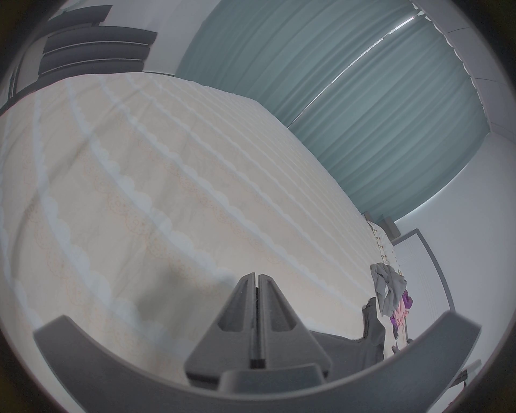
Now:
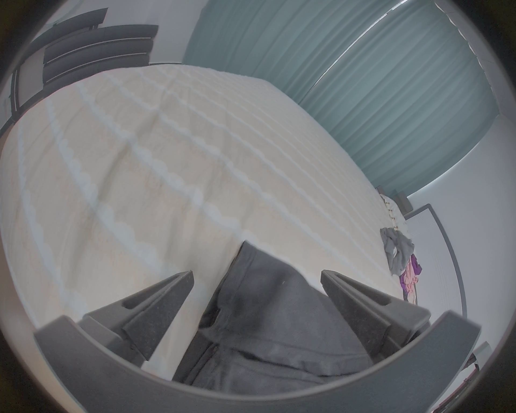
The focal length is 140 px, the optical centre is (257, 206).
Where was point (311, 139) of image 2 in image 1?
[299, 167]
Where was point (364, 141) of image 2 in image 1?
[353, 167]
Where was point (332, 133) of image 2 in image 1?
[321, 158]
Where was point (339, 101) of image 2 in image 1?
[330, 125]
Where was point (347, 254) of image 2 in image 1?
[335, 321]
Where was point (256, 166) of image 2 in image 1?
[214, 220]
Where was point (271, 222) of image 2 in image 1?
hidden
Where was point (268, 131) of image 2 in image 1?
[244, 161]
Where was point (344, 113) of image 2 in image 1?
[334, 138]
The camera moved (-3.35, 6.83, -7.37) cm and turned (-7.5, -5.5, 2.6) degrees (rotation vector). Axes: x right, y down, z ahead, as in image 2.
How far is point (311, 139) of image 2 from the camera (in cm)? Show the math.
In image 1: (299, 167)
Lens distortion: too large to triangulate
Depth by eye ≈ 54.5 cm
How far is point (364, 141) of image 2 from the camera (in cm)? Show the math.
In image 1: (353, 167)
Lens distortion: too large to triangulate
Depth by eye ≈ 117.2 cm
